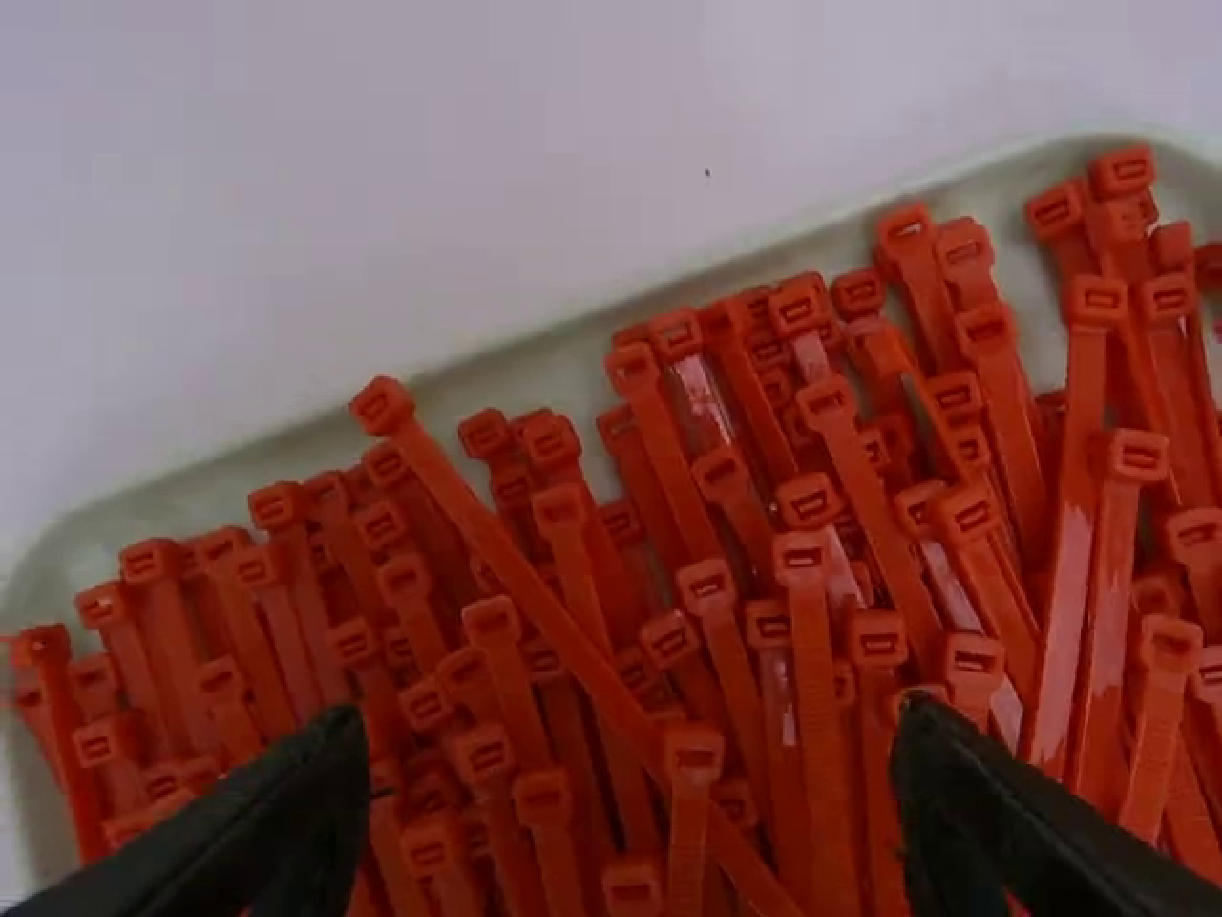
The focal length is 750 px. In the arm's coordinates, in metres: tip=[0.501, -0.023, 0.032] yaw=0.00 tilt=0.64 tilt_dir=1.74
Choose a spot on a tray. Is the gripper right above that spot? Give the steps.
Tray: at (554, 367)
Going straight down, the gripper lands at: (652, 703)
Error right in the image ≈ -0.020 m
Error up in the image ≈ 0.062 m
Image right, in the arm's axes = (cos(yaw), sin(yaw)) = (cos(0.00), sin(0.00)) = (1.000, 0.000)
Image up, in the arm's axes = (-sin(yaw), cos(yaw)) = (0.000, 1.000)
Move = error right × image right + error up × image up = -0.020 × (1.000, 0.000) + 0.062 × (0.000, 1.000) = (-0.020, 0.062) m
Target = tip + move = (0.501, -0.023) + (-0.020, 0.062) = (0.481, 0.039) m
Length of the move = √((-0.020)² + 0.062²) = 0.065 m
Lined up (within 0.02 m)? 0.065 ≥ 0.02, so no
